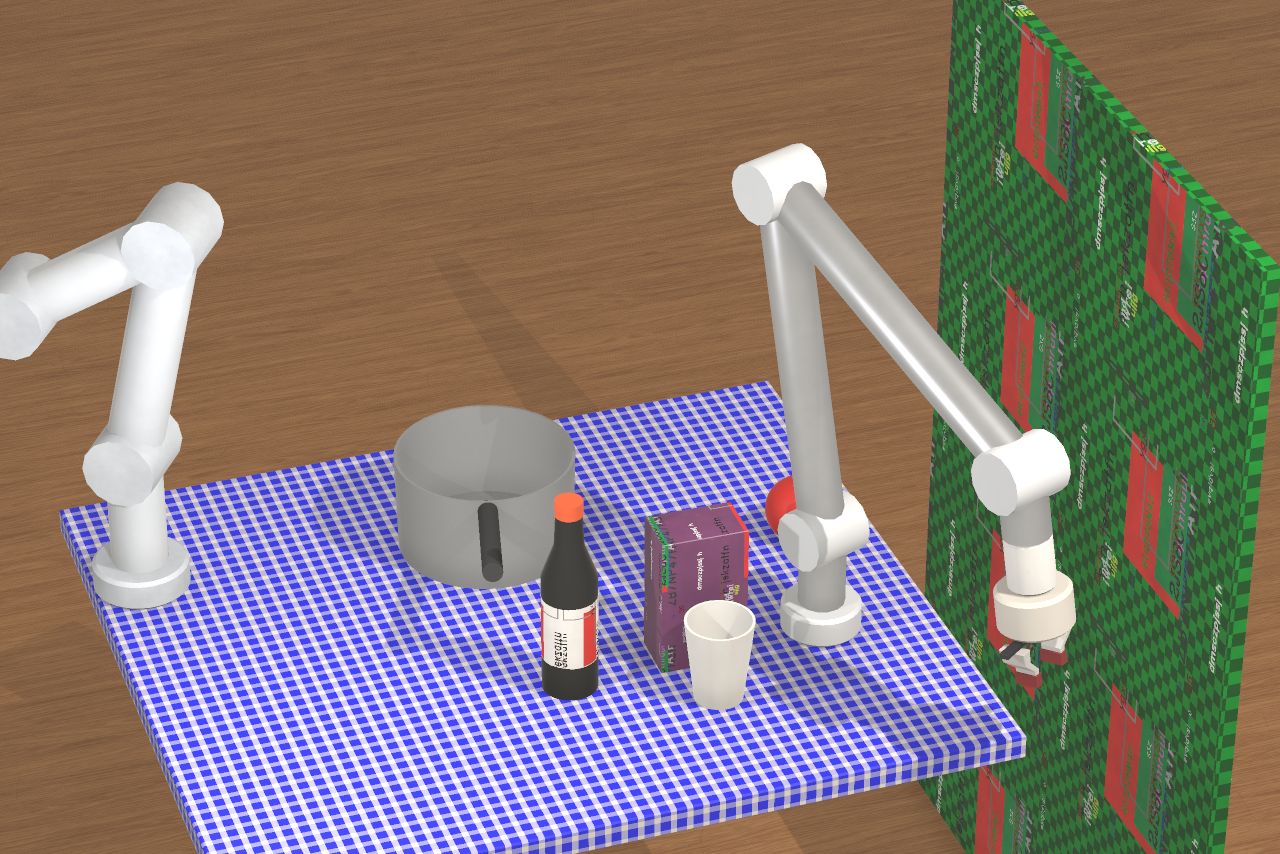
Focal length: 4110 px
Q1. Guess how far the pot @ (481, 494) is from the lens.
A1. In this image, the depth of the pot @ (481, 494) is roughly 465 cm.

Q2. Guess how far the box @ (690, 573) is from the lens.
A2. In this image, the depth of the box @ (690, 573) is roughly 430 cm.

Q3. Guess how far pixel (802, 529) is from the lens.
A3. In this image, the depth of pixel (802, 529) is roughly 434 cm.

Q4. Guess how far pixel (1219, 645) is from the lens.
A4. In this image, the depth of pixel (1219, 645) is roughly 430 cm.

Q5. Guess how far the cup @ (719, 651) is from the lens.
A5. In this image, the depth of the cup @ (719, 651) is roughly 425 cm.

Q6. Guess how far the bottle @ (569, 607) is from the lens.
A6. In this image, the depth of the bottle @ (569, 607) is roughly 425 cm.

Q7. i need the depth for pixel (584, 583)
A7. The estimated depth of pixel (584, 583) from the camera is 425 cm.

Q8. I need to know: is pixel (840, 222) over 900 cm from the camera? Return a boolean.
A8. False

